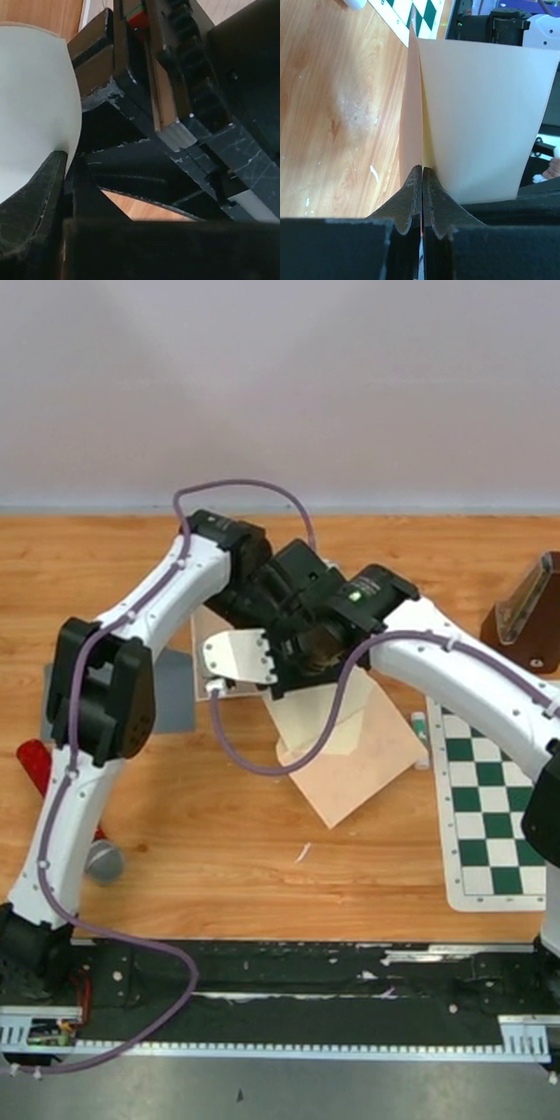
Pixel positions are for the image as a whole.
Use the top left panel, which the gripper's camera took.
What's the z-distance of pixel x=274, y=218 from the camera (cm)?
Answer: Looks like 13.6 cm.
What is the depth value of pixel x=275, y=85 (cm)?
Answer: 11.5 cm from the camera.
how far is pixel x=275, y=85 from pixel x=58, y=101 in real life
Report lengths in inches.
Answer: roughly 2.6 in
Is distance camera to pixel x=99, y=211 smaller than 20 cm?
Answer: yep
